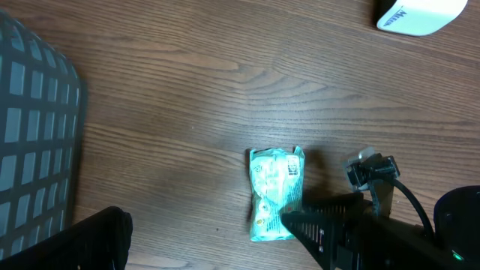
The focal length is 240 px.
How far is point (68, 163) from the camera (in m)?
0.281
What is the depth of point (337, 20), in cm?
35.3
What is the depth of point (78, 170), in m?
0.321
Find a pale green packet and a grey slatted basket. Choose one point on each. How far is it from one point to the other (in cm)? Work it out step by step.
Pale green packet: pixel (277, 165), depth ≈ 32.0 cm
Grey slatted basket: pixel (42, 86), depth ≈ 21.3 cm
Difference across the image ≈ 23.9 cm
Depth difference = 32.0 - 21.3 = 10.7 cm
Distance = √(difference across the image² + depth difference²) = √(23.9² + 10.7²) = 26.2 cm
